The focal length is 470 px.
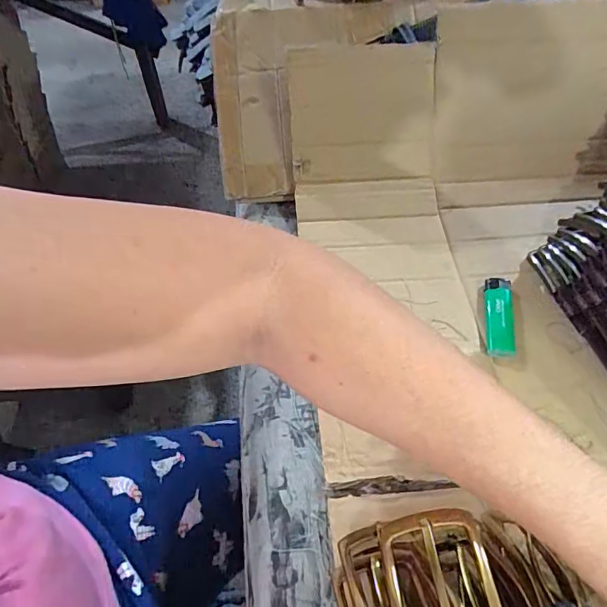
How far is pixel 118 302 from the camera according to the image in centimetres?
19.4

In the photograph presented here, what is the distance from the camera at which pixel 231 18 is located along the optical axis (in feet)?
1.704

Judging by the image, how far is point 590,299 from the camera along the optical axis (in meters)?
0.389

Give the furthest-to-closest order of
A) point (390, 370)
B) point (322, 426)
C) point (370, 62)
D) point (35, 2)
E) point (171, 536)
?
point (35, 2)
point (370, 62)
point (171, 536)
point (322, 426)
point (390, 370)

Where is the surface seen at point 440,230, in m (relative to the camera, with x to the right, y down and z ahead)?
(0.143, -0.076, 0.486)

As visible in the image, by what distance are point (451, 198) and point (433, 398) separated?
33.4 centimetres

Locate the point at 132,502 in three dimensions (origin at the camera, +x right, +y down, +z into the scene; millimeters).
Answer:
(-144, 168, 416)

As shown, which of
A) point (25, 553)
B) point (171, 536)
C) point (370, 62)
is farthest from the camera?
point (370, 62)

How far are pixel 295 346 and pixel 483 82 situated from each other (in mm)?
396

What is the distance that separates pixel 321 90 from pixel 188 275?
34.0cm

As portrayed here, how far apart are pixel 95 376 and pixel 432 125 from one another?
0.423 metres

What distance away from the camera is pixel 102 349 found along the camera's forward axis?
0.636 feet

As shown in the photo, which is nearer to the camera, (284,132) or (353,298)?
(353,298)

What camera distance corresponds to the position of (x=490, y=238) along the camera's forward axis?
47.4 centimetres

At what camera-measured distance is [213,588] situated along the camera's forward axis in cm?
43.5

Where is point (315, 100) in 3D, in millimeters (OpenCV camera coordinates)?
(12, -208, 474)

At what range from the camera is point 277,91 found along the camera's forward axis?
484 mm

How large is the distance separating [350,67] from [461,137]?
5.43 inches

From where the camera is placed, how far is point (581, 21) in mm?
462

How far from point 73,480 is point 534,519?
0.365m

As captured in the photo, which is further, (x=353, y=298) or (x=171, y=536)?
(x=171, y=536)

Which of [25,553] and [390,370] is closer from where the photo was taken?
[390,370]

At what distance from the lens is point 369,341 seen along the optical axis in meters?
0.220
